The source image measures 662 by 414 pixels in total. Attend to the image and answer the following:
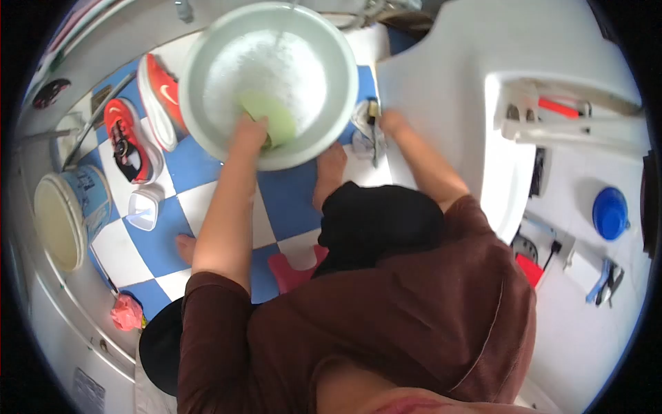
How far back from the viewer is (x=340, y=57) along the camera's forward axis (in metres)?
0.409

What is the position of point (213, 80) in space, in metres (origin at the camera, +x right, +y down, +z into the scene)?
(-0.283, -0.293, 0.383)

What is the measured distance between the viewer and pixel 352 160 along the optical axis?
2.135ft

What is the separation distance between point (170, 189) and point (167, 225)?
0.374 ft

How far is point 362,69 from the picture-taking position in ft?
1.856

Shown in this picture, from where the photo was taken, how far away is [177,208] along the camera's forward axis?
0.501 m

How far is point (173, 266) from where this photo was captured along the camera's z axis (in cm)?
56.1

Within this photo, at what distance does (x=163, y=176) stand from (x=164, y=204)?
83 millimetres

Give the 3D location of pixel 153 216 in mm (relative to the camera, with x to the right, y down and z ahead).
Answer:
(-458, 31, 399)

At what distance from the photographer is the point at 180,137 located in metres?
0.401

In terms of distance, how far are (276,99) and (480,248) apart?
0.518 m

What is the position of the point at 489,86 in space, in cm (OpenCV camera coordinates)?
(27.5, -20.6, 25.2)

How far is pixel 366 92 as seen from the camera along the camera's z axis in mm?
605

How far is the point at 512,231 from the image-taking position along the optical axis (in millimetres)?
531

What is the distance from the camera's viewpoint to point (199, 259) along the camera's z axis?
25.8 centimetres
